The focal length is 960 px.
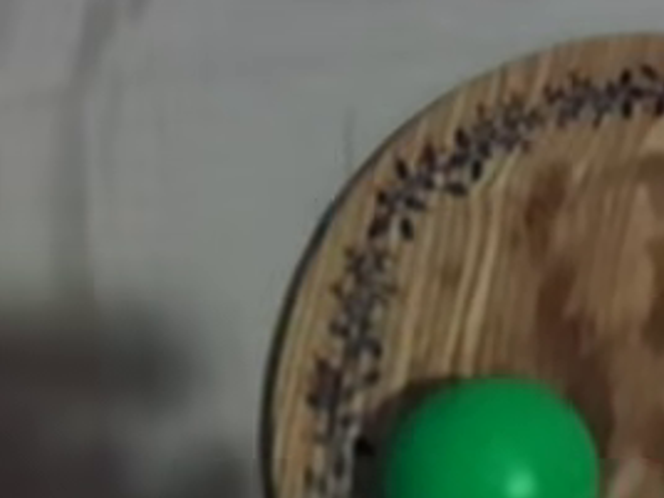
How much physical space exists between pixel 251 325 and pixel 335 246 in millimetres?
42

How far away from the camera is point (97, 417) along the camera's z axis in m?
0.333

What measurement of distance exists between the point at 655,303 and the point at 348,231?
11.9cm

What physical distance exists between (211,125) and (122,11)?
62mm

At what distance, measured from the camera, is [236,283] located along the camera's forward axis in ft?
1.151

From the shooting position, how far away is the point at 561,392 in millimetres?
337

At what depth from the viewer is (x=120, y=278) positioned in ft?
1.136

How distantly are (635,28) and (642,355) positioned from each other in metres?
0.145

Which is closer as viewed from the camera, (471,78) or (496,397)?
(496,397)

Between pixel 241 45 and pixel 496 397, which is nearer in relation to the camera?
pixel 496 397

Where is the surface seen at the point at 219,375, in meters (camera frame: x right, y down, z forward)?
(-0.041, 0.045, 0.341)

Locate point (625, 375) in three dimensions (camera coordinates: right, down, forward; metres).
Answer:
(0.108, 0.046, 0.339)

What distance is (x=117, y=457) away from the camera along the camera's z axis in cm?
33.0

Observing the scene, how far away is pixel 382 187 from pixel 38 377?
144 mm

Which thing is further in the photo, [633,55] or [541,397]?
[633,55]

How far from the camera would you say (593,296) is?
1.140 ft

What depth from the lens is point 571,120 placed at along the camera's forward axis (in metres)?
0.363

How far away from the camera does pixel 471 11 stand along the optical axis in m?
0.380

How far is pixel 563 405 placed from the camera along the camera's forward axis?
1.007ft

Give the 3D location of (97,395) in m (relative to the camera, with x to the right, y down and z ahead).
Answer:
(-0.085, 0.051, 0.335)

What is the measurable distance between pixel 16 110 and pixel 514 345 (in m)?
0.209
